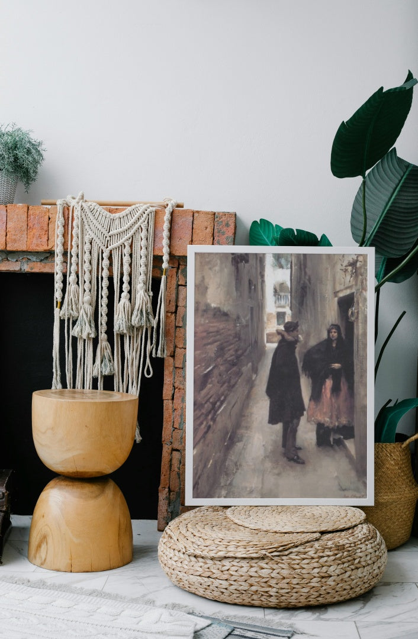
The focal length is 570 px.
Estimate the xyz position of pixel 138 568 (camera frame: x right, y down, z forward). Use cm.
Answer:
(-23, 81, 186)

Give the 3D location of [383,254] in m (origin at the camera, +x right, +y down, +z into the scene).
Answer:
(0.66, -0.24, 2.16)

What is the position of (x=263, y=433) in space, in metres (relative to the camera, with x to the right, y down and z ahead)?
(0.19, 0.40, 2.00)

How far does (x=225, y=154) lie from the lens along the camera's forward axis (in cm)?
241

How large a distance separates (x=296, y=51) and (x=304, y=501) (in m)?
1.81

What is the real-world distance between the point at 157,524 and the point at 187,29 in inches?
80.1

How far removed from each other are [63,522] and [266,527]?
2.06 ft

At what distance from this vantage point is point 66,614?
1.49 m

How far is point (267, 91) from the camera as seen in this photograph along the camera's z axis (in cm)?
241

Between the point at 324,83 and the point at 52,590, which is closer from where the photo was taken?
the point at 52,590

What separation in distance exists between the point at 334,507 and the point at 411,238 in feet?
3.32

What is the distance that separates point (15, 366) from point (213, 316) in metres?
0.95

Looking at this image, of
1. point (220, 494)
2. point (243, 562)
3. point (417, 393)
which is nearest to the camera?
point (243, 562)

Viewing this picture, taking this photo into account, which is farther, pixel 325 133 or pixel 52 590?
pixel 325 133

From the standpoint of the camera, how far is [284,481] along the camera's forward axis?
6.52 feet

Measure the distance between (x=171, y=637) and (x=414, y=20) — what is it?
2.47 metres

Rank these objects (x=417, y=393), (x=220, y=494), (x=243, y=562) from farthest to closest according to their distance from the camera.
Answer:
(x=417, y=393)
(x=220, y=494)
(x=243, y=562)

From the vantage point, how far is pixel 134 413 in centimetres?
190

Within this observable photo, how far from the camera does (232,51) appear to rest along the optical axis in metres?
2.41

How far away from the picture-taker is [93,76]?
2.42 meters

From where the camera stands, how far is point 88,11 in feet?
7.94

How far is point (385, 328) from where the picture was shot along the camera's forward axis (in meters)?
2.45

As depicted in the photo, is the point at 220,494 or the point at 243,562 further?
the point at 220,494
